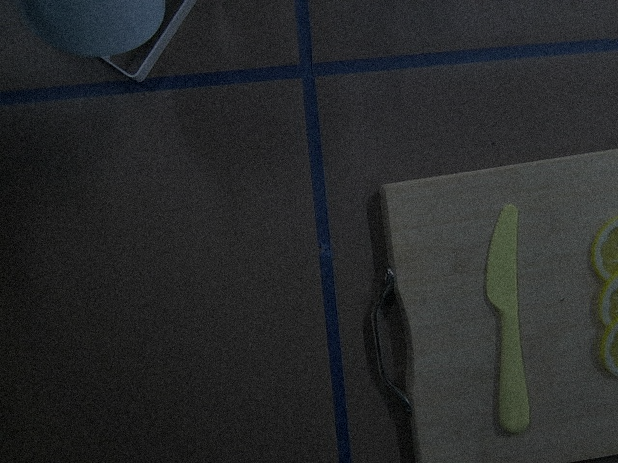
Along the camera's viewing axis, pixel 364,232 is 34.6 cm out.
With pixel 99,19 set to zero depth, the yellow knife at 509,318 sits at 11.9 cm.
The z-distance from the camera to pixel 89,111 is 32.9 cm.
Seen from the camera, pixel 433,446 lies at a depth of 34.7 cm.
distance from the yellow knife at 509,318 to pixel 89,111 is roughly 34.9 cm
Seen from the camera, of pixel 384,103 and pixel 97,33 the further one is pixel 384,103.
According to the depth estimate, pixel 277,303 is 34.6 cm from the camera.
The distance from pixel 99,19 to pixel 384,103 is 20.0 cm.
